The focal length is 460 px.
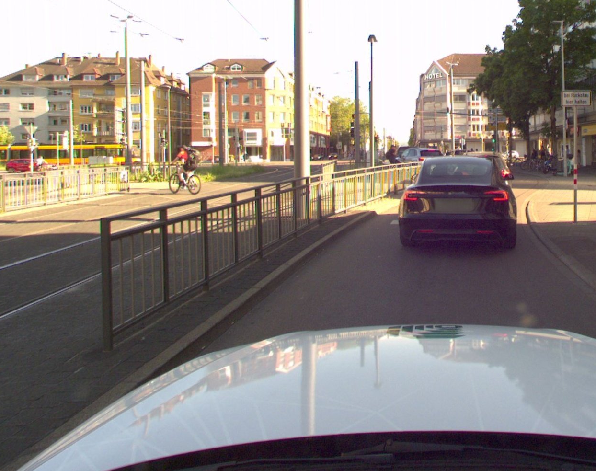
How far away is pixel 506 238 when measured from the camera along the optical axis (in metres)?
6.72

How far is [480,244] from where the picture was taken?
21.3 ft

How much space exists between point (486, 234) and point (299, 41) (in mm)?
5901

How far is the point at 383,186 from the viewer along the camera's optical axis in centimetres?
1305

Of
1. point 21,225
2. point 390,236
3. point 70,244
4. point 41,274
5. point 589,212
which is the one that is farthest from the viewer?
point 21,225

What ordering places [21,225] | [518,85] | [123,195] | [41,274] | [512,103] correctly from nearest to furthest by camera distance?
[41,274]
[21,225]
[123,195]
[518,85]
[512,103]

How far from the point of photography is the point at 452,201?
6377mm

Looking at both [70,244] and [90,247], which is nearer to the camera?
[90,247]

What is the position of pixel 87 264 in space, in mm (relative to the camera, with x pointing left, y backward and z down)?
(2572, -7158, 286)

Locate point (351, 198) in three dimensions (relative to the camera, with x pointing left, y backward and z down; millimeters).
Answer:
(-1312, -10872, -822)

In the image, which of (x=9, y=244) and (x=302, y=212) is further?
(x=9, y=244)

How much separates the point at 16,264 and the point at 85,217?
4.98 metres

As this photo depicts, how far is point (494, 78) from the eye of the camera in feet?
101

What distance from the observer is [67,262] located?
24.0 ft

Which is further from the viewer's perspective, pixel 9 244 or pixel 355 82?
pixel 355 82

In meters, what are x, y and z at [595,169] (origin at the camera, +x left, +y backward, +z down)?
(-19.61, -26.85, -3.90)

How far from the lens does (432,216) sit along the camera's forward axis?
647cm

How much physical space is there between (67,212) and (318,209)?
775 centimetres

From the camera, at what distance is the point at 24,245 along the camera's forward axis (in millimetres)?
8854

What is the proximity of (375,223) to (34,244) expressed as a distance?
18.7ft

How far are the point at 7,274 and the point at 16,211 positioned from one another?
8.13 meters

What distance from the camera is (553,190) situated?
14.6m

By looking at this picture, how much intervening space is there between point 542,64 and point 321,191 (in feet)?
75.6
